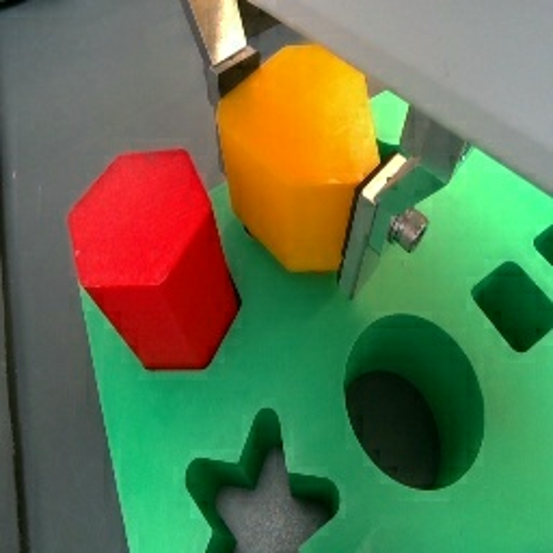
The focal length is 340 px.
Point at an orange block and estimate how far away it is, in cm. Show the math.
Pixel: (299, 139)
Edges: (228, 172), (375, 147)
Span in pixels = sqrt((375 - 228)^2 + (172 - 147)^2) = 149 px
Physical span ≈ 5.9 cm
Depth = focal length * physical span / span in pixels = 340 * 5.9 / 149 = 13.5 cm
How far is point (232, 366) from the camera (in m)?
0.142
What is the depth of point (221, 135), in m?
0.137
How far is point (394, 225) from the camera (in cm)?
10.9
